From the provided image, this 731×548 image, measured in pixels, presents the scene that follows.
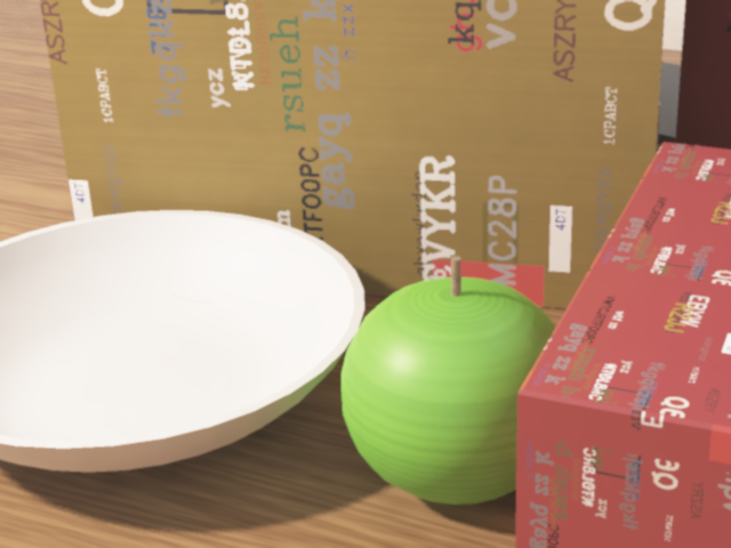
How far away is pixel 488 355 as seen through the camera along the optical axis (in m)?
0.317

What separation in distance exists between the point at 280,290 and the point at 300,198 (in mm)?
34

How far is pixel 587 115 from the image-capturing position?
0.404 meters

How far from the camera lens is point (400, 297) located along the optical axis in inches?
13.29

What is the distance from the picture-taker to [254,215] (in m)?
0.445

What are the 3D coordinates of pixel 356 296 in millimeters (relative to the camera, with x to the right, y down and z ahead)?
(-3, 7, 388)

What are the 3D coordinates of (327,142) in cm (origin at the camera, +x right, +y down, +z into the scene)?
(-1.2, -4.2, 42.7)

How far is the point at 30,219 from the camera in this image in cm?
51.8

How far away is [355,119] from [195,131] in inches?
2.15

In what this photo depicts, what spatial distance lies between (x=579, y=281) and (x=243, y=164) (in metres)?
0.117

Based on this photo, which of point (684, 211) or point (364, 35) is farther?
point (364, 35)

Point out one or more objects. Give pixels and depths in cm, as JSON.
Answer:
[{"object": "bowl", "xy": [126, 338], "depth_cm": 42.3}]

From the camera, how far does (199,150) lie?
438 mm

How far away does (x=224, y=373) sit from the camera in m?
0.402

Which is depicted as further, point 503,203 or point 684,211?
point 503,203

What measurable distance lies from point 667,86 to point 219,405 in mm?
314

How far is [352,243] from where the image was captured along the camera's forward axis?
1.450 ft
